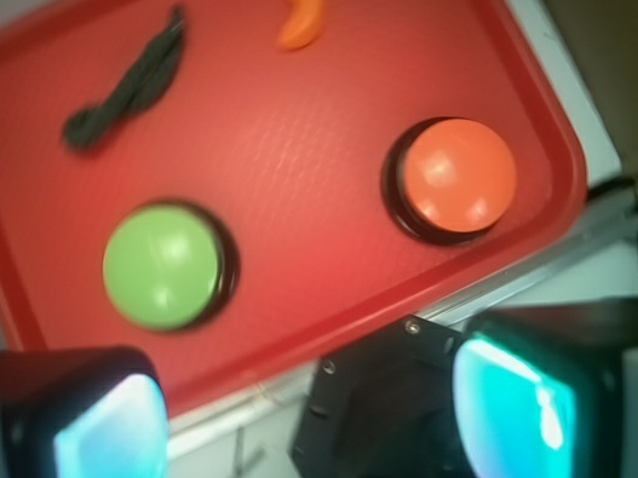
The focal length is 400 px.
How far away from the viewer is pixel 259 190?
264mm

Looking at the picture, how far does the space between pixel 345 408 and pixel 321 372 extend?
26mm

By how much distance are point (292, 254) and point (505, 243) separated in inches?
5.55

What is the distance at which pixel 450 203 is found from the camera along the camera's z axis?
0.778 ft

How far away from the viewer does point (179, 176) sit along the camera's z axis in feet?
0.862

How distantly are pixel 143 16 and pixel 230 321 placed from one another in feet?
0.719

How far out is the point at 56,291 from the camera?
0.847 feet

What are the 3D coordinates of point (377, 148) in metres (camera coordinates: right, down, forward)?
(0.039, -0.061, 0.269)

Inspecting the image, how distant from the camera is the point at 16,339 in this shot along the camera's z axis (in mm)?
243

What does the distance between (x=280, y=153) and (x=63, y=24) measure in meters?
0.179

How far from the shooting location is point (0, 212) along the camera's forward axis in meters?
0.259

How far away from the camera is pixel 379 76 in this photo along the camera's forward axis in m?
0.270

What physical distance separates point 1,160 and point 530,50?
378 millimetres

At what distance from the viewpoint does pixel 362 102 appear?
269 millimetres

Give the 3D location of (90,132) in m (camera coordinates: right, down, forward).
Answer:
(-0.146, -0.068, 0.246)

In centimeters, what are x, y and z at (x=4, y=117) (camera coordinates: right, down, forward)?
(-22.2, -8.5, 26.1)

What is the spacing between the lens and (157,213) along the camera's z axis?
0.232 metres

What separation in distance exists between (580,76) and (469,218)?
0.171 meters
